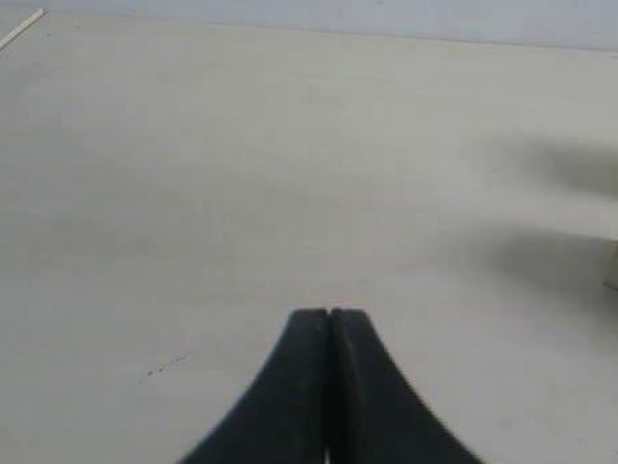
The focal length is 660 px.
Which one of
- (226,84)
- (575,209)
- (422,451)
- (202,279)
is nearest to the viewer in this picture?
(422,451)

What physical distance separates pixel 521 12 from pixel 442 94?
0.479ft

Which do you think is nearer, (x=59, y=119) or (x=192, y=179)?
(x=192, y=179)

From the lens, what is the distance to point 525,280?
0.384 m

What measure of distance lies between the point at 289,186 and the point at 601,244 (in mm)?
203

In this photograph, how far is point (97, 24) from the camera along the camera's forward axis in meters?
0.659

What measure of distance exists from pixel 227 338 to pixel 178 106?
25.0cm

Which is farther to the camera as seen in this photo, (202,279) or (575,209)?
(575,209)

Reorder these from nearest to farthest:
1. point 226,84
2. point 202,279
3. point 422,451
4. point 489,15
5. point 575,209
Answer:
point 422,451, point 202,279, point 575,209, point 226,84, point 489,15

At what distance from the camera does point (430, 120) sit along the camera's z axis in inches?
20.60

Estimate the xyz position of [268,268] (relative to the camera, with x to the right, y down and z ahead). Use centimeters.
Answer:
(-2.4, 2.1, 38.9)

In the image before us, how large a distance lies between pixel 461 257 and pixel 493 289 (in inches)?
1.18

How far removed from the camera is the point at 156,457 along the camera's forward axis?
0.980ft

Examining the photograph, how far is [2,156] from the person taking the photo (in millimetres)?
475

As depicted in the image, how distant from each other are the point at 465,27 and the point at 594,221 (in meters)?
0.290

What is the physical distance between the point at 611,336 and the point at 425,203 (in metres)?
0.141

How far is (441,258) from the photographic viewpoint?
398 mm

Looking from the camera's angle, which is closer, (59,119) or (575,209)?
(575,209)

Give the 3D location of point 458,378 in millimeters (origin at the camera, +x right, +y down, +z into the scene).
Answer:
(74, 72, 331)

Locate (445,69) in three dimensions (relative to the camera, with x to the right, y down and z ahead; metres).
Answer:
(0.125, -0.149, 0.596)

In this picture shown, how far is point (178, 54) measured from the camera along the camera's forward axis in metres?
0.610

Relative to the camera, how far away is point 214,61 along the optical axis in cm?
60.1

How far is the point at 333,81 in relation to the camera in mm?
574
